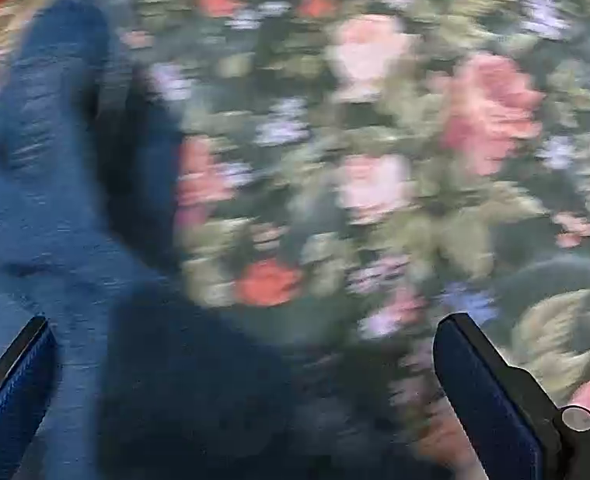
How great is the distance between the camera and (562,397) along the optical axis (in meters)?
0.173

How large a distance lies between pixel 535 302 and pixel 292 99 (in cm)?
15.8

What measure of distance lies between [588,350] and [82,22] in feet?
0.871

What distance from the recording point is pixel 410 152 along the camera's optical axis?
0.222 metres

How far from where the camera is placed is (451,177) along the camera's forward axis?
8.37 inches

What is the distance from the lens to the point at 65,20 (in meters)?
0.182

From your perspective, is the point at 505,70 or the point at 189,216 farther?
the point at 189,216

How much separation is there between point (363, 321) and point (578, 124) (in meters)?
0.135

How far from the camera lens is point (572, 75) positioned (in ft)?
0.623

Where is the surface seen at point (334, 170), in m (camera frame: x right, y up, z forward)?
(0.020, 0.034, 0.235)

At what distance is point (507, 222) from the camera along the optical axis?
19.8cm

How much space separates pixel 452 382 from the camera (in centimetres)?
10.5

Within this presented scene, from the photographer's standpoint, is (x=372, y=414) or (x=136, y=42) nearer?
(x=372, y=414)

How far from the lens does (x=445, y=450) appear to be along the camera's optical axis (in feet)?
0.588

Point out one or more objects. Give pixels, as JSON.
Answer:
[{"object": "jeans", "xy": [89, 203]}]

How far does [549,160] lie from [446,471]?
140mm

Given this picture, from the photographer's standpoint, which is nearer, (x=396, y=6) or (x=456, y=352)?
(x=456, y=352)

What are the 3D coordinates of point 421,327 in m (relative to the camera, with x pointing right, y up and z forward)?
(0.056, -0.039, 0.203)
